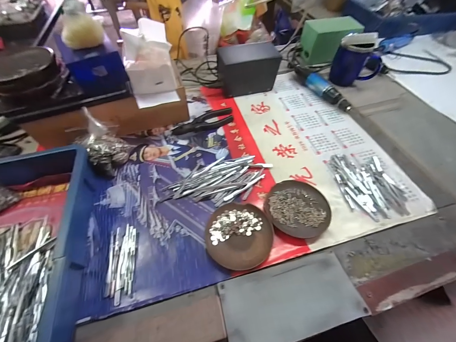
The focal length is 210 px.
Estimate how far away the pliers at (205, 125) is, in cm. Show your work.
Edge pixels: (171, 130), (233, 117)
Actual span parallel to the image plane ≈ 16.3 cm
Span in pixels = √((233 − 171)² + (130 − 117)²) = 63 px
Distance from the camera = focal length × actual span ÷ span in pixels = 210 × 16.3 ÷ 63 = 54.3 cm
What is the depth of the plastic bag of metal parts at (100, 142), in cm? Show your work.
Edge pixels: (81, 108), (131, 150)
Actual span parallel to the image plane ≈ 13.7 cm
Span in pixels = √((131 − 81)² + (150 − 108)²) = 65 px
Distance from the camera = focal length × actual span ÷ span in pixels = 210 × 13.7 ÷ 65 = 44.3 cm
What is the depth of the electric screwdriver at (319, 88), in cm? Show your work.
Edge pixels: (295, 66), (349, 110)
Actual span parallel to the image plane ≈ 20.1 cm
Span in pixels = √((349 − 295)² + (110 − 66)²) = 70 px
Distance from the camera = focal length × actual span ÷ span in pixels = 210 × 20.1 ÷ 70 = 60.3 cm
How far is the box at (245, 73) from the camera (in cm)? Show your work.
Edge pixels: (216, 60), (281, 60)
Actual span parallel to the image plane ≈ 18.4 cm
Span in pixels = 281 − 216 = 65 px
Distance from the camera = focal length × actual span ÷ span in pixels = 210 × 18.4 ÷ 65 = 59.4 cm
